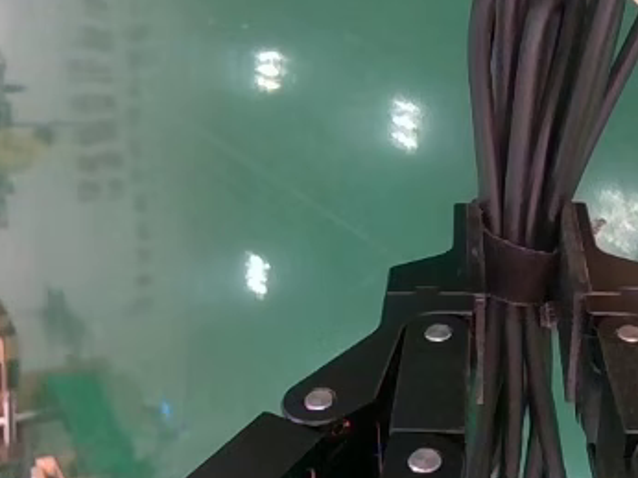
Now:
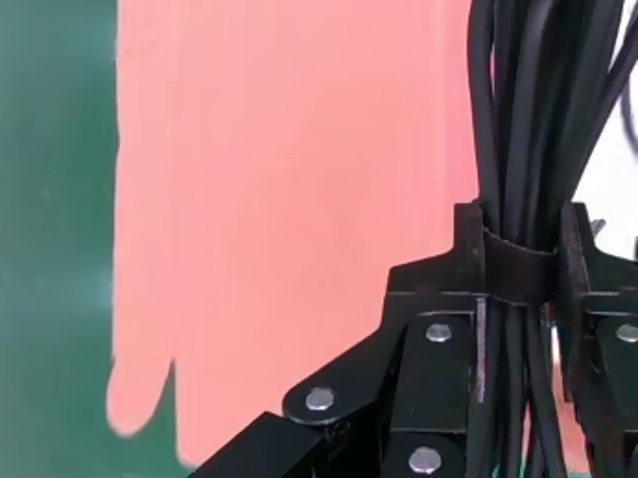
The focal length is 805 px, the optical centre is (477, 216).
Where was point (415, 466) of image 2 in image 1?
on the gripper
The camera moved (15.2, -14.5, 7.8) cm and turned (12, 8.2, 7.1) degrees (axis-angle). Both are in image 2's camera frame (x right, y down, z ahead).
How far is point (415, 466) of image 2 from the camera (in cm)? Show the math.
Match in image 1: it moves with the camera, so can't triangulate
Estimated depth ~ 9.4 cm
